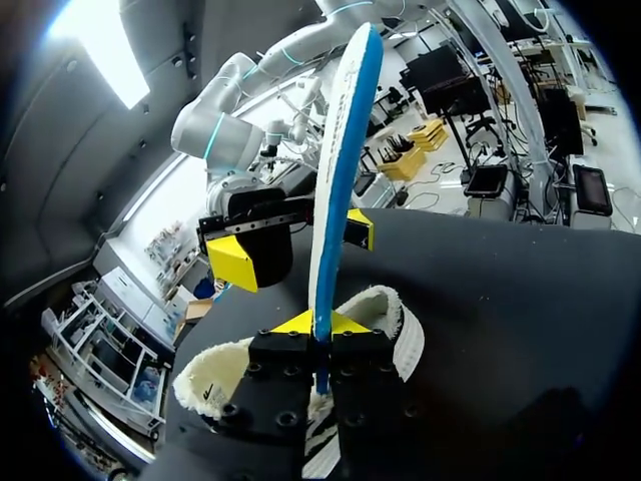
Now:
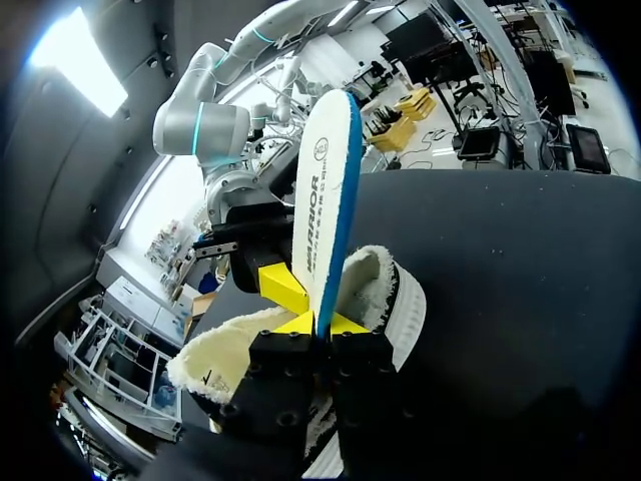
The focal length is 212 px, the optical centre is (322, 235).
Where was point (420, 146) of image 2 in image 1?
[428, 178]
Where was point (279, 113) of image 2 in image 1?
[295, 132]
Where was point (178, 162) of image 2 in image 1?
[189, 165]
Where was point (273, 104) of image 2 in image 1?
[291, 122]
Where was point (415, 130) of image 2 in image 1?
[425, 161]
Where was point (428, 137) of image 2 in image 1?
[437, 169]
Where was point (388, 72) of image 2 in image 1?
[404, 99]
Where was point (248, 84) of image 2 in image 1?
[267, 97]
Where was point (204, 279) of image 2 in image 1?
[201, 284]
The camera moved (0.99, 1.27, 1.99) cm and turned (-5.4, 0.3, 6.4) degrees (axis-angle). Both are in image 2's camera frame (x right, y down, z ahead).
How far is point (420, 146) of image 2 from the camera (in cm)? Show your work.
Match in image 1: (428, 178)
Lens distortion: too large to triangulate
Estimated depth ≈ 175.9 cm
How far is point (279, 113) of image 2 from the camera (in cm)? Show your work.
Match in image 1: (295, 132)
Lens distortion: too large to triangulate
Estimated depth ≈ 119.9 cm
